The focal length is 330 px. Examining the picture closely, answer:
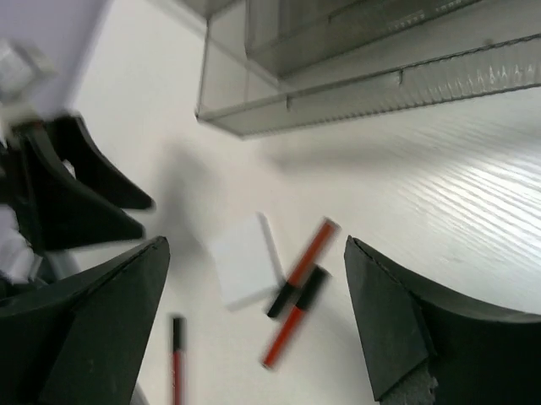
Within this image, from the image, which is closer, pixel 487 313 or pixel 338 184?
pixel 487 313

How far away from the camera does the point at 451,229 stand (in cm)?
23.0

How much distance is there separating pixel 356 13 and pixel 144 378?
1.477 feet

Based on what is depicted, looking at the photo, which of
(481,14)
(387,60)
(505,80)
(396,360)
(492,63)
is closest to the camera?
(396,360)

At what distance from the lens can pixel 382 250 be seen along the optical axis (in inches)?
10.10

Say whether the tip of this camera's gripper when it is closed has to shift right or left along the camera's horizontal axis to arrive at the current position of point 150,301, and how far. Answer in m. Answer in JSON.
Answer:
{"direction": "left", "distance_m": 0.039}

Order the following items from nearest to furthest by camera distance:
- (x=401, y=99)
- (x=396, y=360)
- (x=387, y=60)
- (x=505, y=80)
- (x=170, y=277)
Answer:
1. (x=396, y=360)
2. (x=505, y=80)
3. (x=401, y=99)
4. (x=387, y=60)
5. (x=170, y=277)

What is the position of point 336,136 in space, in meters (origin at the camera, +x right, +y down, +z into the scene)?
(0.059, -0.064, 0.298)

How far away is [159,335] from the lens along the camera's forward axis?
0.40m

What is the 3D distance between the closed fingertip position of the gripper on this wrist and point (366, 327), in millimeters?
58

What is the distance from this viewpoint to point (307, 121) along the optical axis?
0.840ft

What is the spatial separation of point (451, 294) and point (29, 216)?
0.978ft

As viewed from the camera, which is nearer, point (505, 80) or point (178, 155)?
point (505, 80)

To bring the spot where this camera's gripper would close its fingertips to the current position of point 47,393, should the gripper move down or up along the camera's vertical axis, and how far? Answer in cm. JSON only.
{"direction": "down", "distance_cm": 2.4}

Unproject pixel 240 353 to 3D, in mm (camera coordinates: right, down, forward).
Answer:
(-30, 143, 323)

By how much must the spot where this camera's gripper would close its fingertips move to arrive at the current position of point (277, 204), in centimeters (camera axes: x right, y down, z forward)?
(1.3, -1.9, 17.6)

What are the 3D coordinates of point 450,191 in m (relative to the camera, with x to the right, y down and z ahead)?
(0.128, -0.011, 0.234)

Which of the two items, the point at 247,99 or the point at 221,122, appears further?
the point at 247,99

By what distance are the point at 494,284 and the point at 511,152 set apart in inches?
3.45

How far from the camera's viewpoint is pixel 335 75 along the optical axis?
308 millimetres

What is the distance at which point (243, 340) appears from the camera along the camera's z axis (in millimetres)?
323

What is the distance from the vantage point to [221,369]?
33.5cm

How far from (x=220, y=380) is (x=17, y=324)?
314 mm

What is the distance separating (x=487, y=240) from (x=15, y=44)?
1.202 ft

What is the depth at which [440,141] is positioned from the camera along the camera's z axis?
24.3 centimetres

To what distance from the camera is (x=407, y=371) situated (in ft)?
0.27

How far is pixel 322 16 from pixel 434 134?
12.5 centimetres
